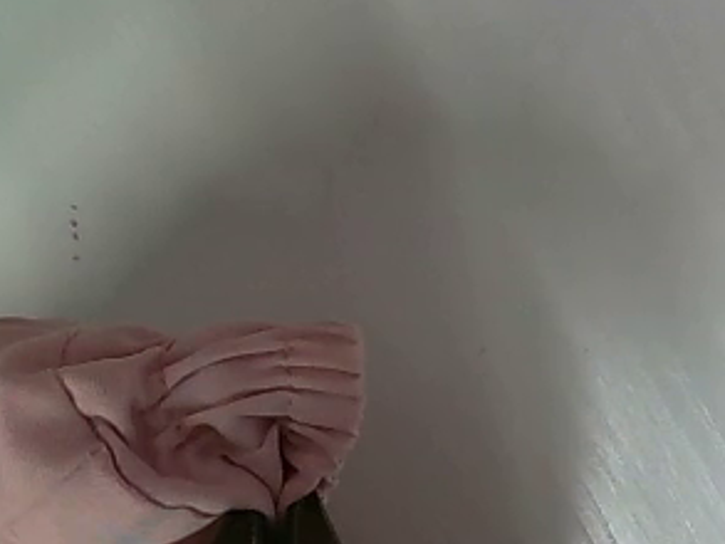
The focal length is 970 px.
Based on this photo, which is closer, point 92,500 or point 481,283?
point 92,500

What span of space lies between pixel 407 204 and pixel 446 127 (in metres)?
0.017

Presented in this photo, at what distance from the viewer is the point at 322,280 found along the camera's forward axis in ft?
0.665

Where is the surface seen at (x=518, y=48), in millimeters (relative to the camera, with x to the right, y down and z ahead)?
(27, -39, 179)

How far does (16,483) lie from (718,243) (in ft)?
0.419

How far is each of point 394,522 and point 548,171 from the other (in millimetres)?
81

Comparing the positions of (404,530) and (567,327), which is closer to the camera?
(567,327)

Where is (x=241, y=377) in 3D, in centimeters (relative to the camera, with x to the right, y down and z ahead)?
(-1.9, 1.6, 14.7)

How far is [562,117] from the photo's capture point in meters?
0.178

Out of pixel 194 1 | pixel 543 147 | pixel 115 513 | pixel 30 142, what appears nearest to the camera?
pixel 115 513

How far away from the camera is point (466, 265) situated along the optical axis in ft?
0.624

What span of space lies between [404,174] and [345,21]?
0.031 metres

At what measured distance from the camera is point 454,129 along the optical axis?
18.6 centimetres

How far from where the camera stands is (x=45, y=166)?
0.225 m

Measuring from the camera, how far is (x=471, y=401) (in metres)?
0.195

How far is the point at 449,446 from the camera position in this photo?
19.9 cm

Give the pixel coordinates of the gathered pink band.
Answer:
(199, 414)

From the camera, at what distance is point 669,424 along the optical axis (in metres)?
0.181
